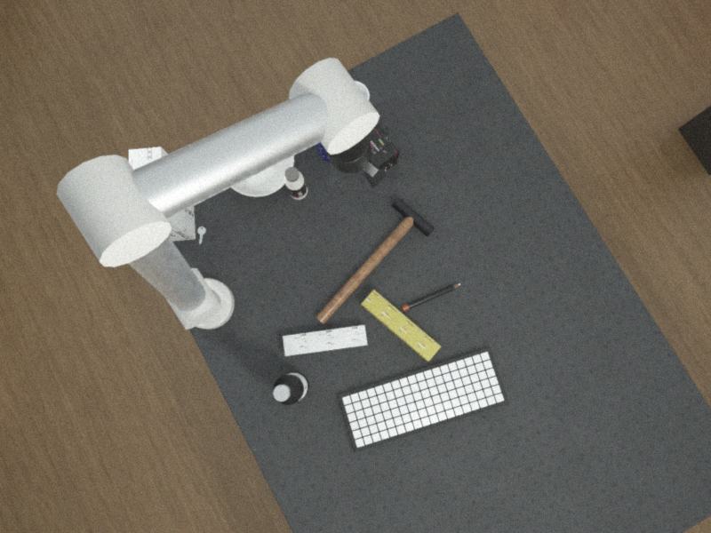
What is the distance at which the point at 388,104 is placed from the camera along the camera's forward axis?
1375 mm

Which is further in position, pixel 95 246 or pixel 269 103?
pixel 269 103

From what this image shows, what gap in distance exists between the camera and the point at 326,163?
1.355 m

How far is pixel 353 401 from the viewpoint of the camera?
1254 millimetres

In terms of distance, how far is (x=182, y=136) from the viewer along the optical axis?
7.353 feet

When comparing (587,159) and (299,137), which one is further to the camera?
(587,159)

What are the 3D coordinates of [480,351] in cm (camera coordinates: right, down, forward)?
(28.0, 19.0, 127.0)

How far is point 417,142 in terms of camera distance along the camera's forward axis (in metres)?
1.360

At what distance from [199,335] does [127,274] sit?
1.012 m

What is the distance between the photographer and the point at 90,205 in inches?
23.67

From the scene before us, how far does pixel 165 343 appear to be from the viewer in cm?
212.0

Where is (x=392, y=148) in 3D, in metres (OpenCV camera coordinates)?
(0.083, -0.266, 1.280)

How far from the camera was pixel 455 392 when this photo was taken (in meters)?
1.254

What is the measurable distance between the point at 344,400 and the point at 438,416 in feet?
0.690

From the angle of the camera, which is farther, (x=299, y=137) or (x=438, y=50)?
(x=438, y=50)

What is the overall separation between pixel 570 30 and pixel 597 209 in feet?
2.440

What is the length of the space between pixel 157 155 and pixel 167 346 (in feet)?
3.782
